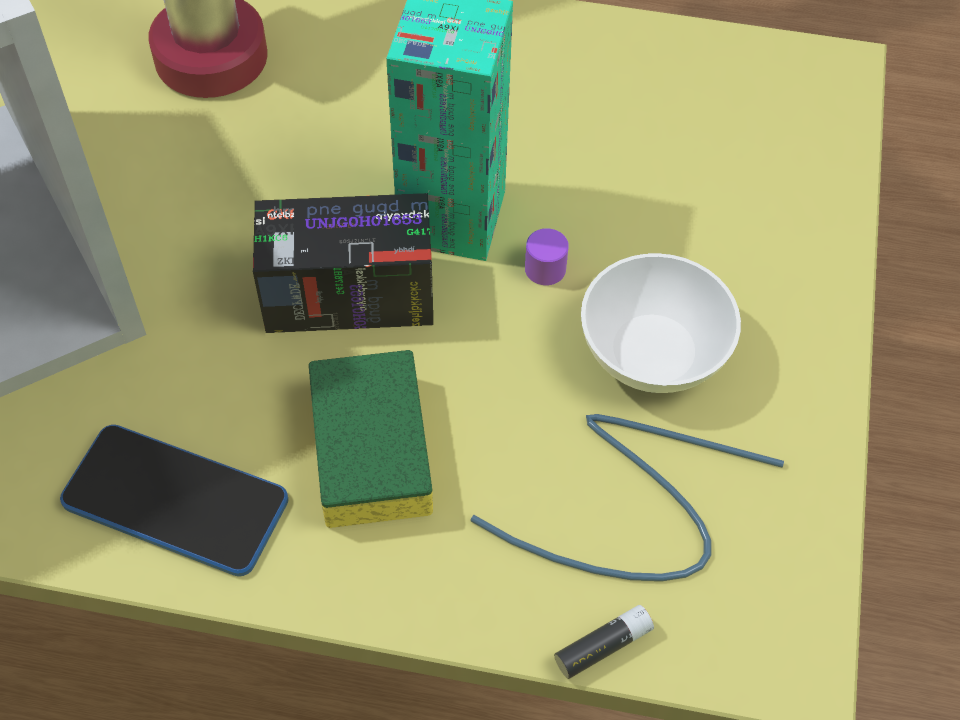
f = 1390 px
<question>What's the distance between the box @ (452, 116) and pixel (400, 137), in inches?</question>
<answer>The real-world distance between the box @ (452, 116) and pixel (400, 137) is approximately 1.9 inches.</answer>
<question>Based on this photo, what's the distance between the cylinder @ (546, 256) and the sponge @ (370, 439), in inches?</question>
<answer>Between the cylinder @ (546, 256) and the sponge @ (370, 439), the distance is 7.9 inches.</answer>
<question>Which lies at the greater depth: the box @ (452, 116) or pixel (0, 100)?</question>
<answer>Out of the box @ (452, 116) and pixel (0, 100), the one further from the camera is pixel (0, 100).</answer>
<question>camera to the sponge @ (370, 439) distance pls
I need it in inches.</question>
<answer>Relative to the camera, the sponge @ (370, 439) sits at a depth of 36.8 inches.</answer>
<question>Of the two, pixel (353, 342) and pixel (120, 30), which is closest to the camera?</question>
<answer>Between pixel (353, 342) and pixel (120, 30), the one closer to the camera is pixel (353, 342).</answer>
